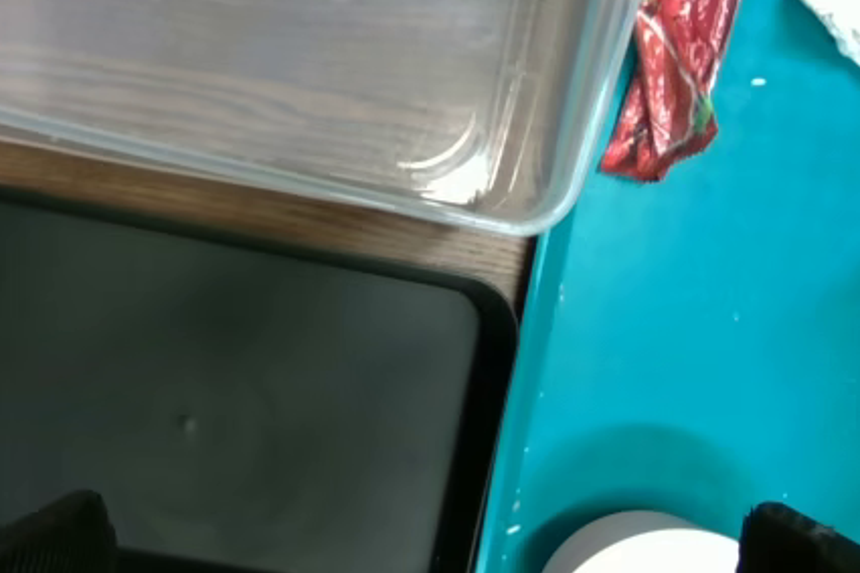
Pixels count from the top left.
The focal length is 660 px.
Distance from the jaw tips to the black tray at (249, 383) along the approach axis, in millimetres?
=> Still 185 mm.
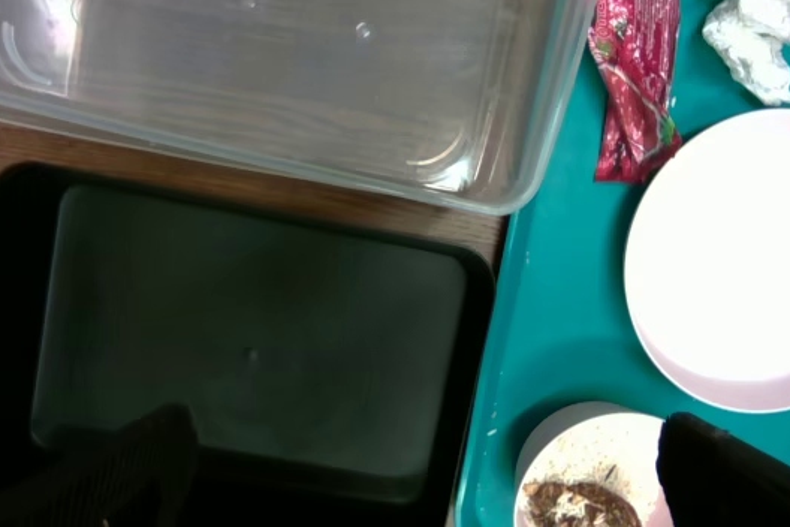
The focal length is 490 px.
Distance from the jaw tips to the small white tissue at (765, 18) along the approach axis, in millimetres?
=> Still 232 mm.
